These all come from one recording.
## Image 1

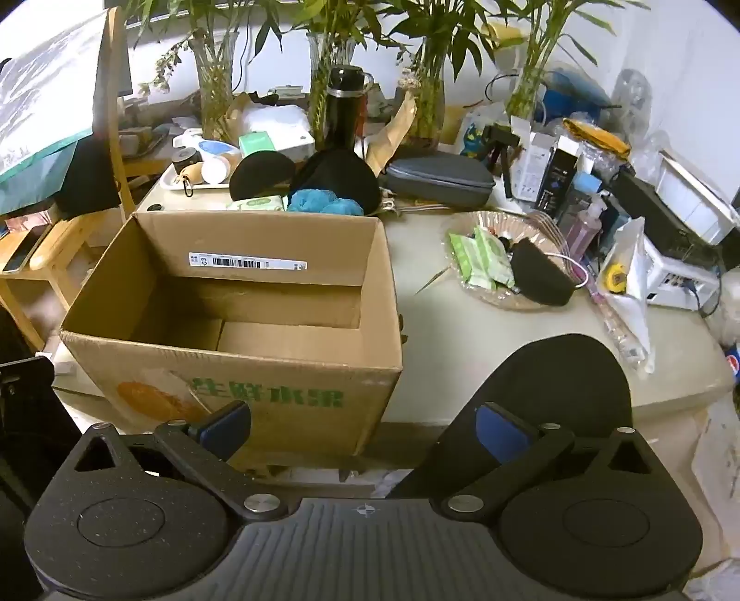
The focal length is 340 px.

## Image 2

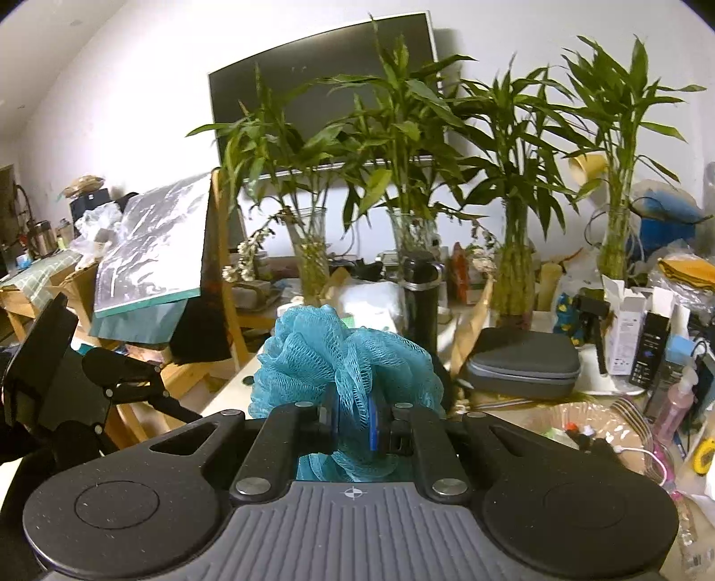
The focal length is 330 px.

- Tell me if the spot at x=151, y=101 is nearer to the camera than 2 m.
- yes
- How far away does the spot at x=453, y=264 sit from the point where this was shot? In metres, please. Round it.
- 1.01 m
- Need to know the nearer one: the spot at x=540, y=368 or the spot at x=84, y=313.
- the spot at x=540, y=368
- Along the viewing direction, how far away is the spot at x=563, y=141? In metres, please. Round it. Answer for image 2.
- 0.85 m
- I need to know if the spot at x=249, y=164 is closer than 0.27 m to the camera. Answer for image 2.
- no
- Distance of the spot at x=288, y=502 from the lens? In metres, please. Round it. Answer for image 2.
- 0.05 m
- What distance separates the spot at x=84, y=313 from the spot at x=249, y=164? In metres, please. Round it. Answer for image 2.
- 0.81 m
